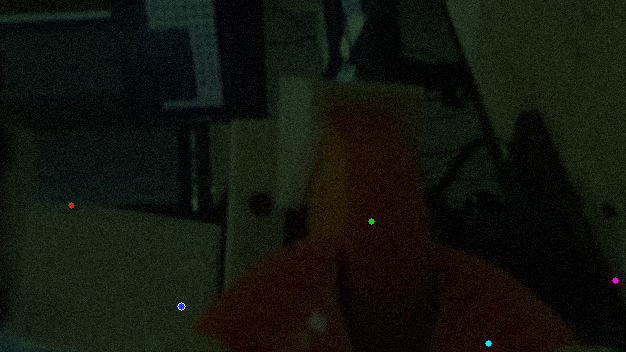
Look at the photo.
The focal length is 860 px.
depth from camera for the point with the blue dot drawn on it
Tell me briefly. It's about 31.5 cm away.
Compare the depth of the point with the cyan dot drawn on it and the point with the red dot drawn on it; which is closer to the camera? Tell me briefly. the point with the cyan dot drawn on it
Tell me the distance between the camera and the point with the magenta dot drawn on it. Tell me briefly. 42.9 cm, roughly.
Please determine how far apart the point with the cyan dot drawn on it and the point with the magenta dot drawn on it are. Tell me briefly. Roughly 30.1 cm in a straight line.
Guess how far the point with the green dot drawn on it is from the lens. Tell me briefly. Depth: 17.1 cm.
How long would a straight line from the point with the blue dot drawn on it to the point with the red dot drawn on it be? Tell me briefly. Approximately 6.5 cm.
